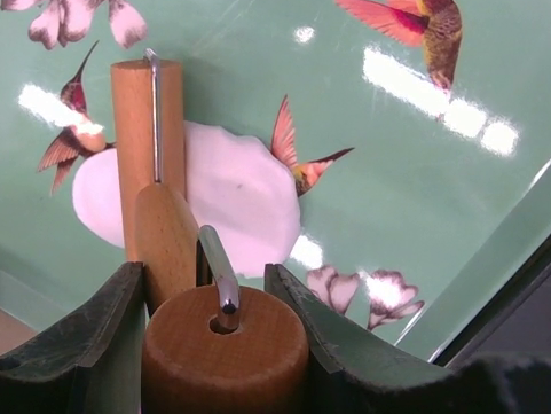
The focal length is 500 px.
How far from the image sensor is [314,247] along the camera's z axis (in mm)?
254

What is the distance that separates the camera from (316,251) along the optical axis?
0.835 feet

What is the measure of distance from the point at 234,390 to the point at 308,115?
0.17m

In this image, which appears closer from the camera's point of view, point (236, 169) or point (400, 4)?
point (400, 4)

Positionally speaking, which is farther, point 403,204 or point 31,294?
point 31,294

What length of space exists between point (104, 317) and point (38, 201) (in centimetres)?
19.1

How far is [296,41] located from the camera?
0.22m

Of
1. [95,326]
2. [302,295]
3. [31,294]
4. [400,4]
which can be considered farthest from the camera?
[31,294]

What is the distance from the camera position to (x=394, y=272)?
0.26m

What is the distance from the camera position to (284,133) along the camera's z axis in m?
0.23

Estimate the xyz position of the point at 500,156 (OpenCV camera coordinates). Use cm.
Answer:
(9.9, -2.3, 23.1)

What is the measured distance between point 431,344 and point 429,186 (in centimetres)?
8.6

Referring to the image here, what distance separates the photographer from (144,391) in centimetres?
8.6

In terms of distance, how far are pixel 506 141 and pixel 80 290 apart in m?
0.23

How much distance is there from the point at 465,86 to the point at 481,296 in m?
0.10

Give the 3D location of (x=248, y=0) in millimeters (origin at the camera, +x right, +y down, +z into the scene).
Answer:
(-12, -90, 215)

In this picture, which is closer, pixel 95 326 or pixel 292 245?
pixel 95 326

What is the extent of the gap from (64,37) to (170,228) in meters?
0.14

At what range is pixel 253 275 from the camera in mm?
257

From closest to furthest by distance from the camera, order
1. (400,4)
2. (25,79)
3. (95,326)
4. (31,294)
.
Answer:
(95,326) → (400,4) → (25,79) → (31,294)

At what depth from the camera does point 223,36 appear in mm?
221

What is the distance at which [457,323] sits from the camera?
0.26 metres

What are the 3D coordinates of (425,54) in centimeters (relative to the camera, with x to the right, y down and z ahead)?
(6.3, -6.5, 21.8)
